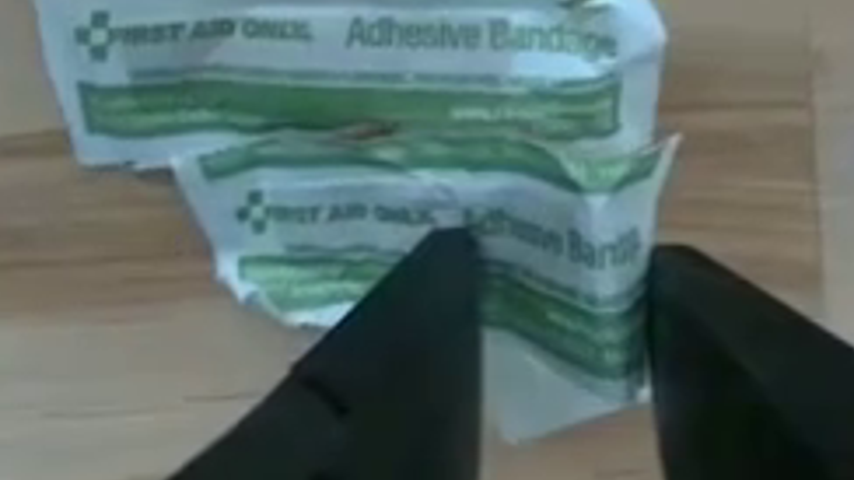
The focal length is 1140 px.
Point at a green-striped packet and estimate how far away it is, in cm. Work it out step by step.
Location: (208, 57)
Edges: (46, 66), (659, 70)
Size in the image = √((659 - 46)² + (70 - 66)²) = 613 px
Real size ≈ 6.1 cm
Distance from the camera = focal length × real size / size in the image = 1140 × 6.1 / 613 = 11.3 cm
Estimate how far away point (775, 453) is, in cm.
7.3
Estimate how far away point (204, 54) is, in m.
0.109
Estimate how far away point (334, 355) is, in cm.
7.8
